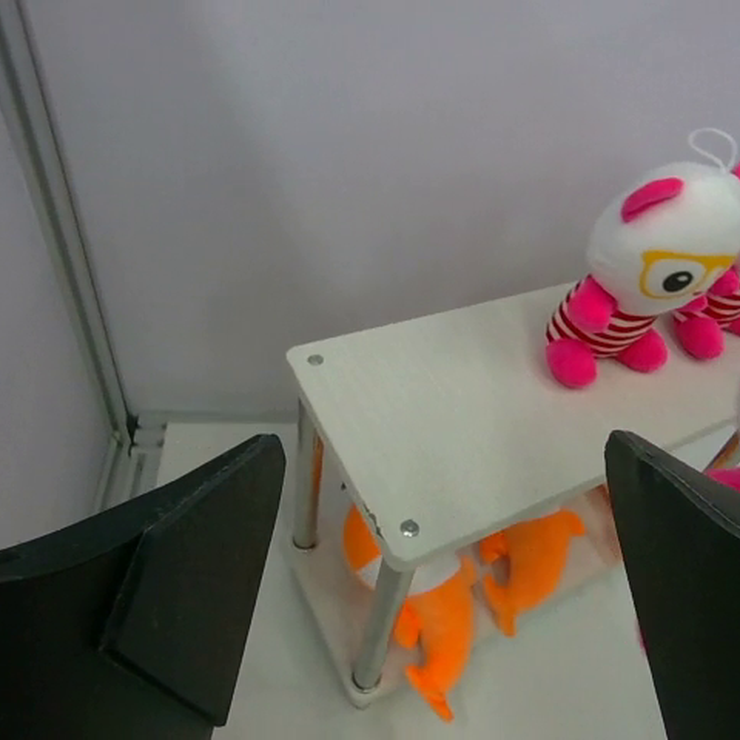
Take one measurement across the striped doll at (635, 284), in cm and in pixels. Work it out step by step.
True size ≈ 19.1 cm
Edge pixels: (567, 386), (716, 166)
Size in pixels = √((716 − 567)² + (386 − 166)²) = 266 px
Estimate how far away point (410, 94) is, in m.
0.58
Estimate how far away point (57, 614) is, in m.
0.07
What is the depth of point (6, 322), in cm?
51.9
